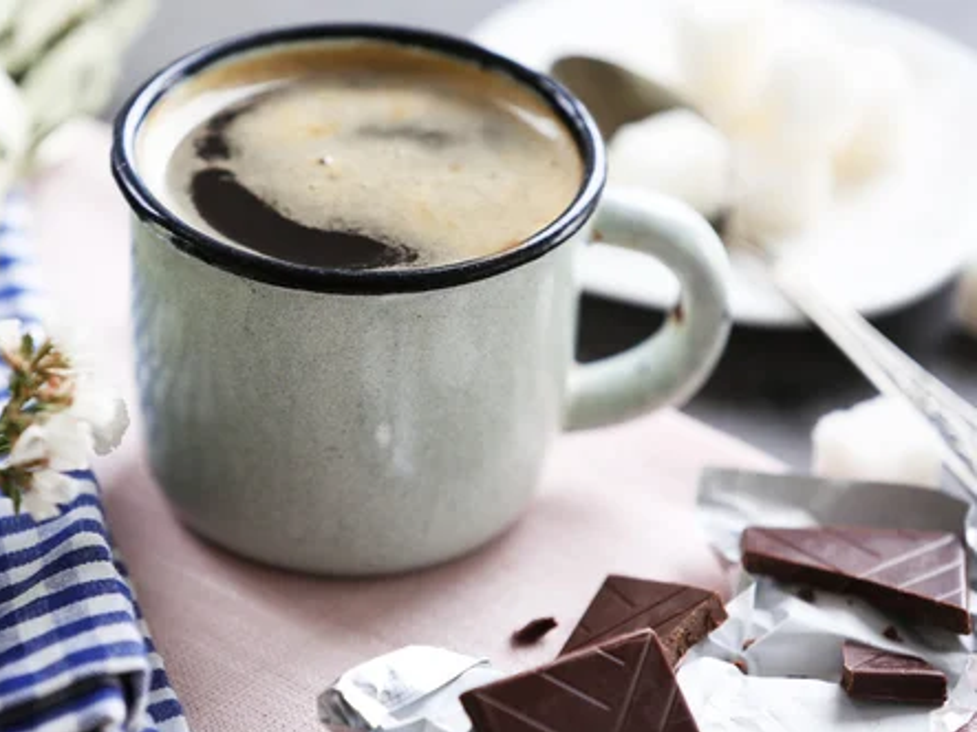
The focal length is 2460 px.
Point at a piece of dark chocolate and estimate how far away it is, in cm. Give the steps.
Location: (872, 567)
Opposite edges: (744, 541), (967, 587)
Size in the image = √((967 − 744)² + (587 − 541)²) = 228 px
True size ≈ 3.6 cm
Depth = focal length × true size / size in the image = 2460 × 3.6 / 228 = 38.8 cm
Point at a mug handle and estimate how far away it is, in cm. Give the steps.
Location: (678, 331)
Opposite edges: (634, 417), (682, 206)
Size in the image = √((682 − 634)² + (417 − 206)²) = 216 px
True size ≈ 3.6 cm
Depth = focal length × true size / size in the image = 2460 × 3.6 / 216 = 41.0 cm
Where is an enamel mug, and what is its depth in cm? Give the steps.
Location: (391, 360)
Opposite edges: (144, 395), (722, 307)
Size in the image = √((722 − 144)² + (395 − 307)²) = 585 px
True size ≈ 9.2 cm
Depth = focal length × true size / size in the image = 2460 × 9.2 / 585 = 38.7 cm
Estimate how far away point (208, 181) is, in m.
0.400
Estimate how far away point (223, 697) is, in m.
0.384
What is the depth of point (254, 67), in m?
0.422
